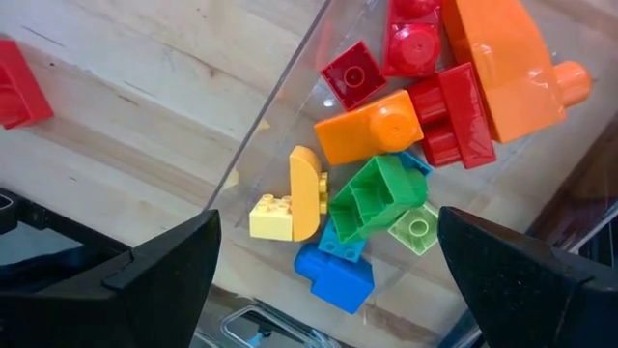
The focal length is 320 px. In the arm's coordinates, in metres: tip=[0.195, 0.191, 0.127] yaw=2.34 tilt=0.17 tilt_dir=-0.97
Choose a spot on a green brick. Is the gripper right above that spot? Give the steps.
Green brick: pixel (363, 217)
Spot straight below the gripper: (351, 150)
Gap right in the picture ≈ 0.010 m
Gap up in the picture ≈ -0.036 m
Picture right, in the arm's axes = (cos(yaw), sin(yaw)) = (cos(2.34), sin(2.34)) = (-0.696, 0.718)
Picture up, in the arm's axes = (-sin(yaw), cos(yaw)) = (-0.718, -0.696)
Move = gap right × picture right + gap up × picture up = 0.010 × (-0.696, 0.718) + (-0.036) × (-0.718, -0.696) = (0.019, 0.032) m
New position = tip + move = (0.195, 0.191) + (0.019, 0.032) = (0.214, 0.223) m
Length of the move = √(0.019² + 0.032²) = 0.037 m
Lined up (within 0.02 m)? 0.037 ≥ 0.02, so no
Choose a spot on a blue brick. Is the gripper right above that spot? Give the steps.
Blue brick: pixel (342, 278)
Spot straight below the gripper: (351, 150)
Gap right in the picture ≈ -0.002 m
Gap up in the picture ≈ -0.098 m
Picture right, in the arm's axes = (cos(yaw), sin(yaw)) = (cos(2.34), sin(2.34)) = (-0.696, 0.718)
Picture up, in the arm's axes = (-sin(yaw), cos(yaw)) = (-0.718, -0.696)
Move = gap right × picture right + gap up × picture up = -0.002 × (-0.696, 0.718) + (-0.098) × (-0.718, -0.696) = (0.072, 0.067) m
New position = tip + move = (0.195, 0.191) + (0.072, 0.067) = (0.267, 0.258) m
Length of the move = √(0.072² + 0.067²) = 0.098 m
Lined up (within 0.02 m)? 0.098 ≥ 0.02, so no
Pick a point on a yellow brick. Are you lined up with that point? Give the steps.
Yellow brick: pixel (271, 213)
Spot straight below the gripper: (351, 150)
Gap right in the picture ≈ -0.056 m
Gap up in the picture ≈ -0.050 m
Picture right, in the arm's axes = (cos(yaw), sin(yaw)) = (cos(2.34), sin(2.34)) = (-0.696, 0.718)
Picture up, in the arm's axes = (-sin(yaw), cos(yaw)) = (-0.718, -0.696)
Move = gap right × picture right + gap up × picture up = -0.056 × (-0.696, 0.718) + (-0.050) × (-0.718, -0.696) = (0.075, -0.005) m
New position = tip + move = (0.195, 0.191) + (0.075, -0.005) = (0.270, 0.186) m
Length of the move = √(0.075² + (-0.005)²) = 0.075 m
Lined up (within 0.02 m)? 0.075 ≥ 0.02, so no
